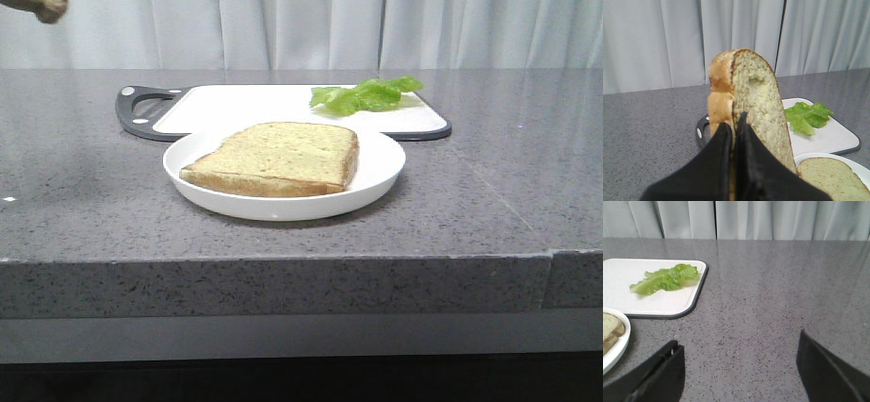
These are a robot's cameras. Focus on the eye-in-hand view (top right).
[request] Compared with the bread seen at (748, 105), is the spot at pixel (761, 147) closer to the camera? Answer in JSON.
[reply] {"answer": true}
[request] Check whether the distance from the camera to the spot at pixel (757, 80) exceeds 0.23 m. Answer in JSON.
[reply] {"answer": false}
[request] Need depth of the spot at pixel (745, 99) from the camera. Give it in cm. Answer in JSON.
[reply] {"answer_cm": 14.3}
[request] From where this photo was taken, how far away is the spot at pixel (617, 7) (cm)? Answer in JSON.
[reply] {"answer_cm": 57.2}
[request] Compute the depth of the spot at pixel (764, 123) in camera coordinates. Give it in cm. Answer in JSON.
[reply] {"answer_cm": 16.1}
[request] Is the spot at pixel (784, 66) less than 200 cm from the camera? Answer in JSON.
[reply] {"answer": true}
